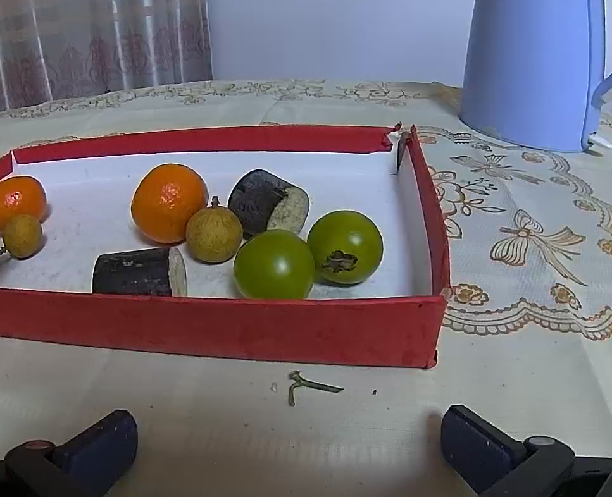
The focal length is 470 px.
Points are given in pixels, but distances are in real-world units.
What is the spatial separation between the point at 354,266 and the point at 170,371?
88 mm

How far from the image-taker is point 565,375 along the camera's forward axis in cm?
16.9

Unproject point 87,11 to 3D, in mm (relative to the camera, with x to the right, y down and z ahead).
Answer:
(-529, -605, 979)

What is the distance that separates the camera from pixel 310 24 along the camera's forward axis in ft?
3.747

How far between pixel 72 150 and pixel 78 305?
0.725 ft

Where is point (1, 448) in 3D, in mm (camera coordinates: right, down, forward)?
(-114, 72, 138)

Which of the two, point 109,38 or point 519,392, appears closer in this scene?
point 519,392

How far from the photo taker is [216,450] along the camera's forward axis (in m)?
0.145

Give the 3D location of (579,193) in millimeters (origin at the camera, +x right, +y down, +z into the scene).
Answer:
(211, -48, 321)

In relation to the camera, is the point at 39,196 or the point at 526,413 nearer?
the point at 526,413

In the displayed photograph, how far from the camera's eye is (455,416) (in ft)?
0.389

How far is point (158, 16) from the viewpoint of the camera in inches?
46.71

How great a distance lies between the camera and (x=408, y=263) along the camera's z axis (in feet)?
0.765

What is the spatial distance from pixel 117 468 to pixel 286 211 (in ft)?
0.497

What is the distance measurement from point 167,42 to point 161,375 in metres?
1.304

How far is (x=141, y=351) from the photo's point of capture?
0.185 m

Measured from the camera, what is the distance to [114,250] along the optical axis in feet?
0.831

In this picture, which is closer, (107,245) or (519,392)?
(519,392)

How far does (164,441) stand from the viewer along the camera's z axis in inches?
5.80

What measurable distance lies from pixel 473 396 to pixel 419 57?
105.7cm

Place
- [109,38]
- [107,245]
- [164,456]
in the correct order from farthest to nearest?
[109,38] > [107,245] > [164,456]

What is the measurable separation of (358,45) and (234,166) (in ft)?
3.032

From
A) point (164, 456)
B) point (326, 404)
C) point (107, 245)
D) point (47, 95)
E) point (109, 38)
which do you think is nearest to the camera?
point (164, 456)
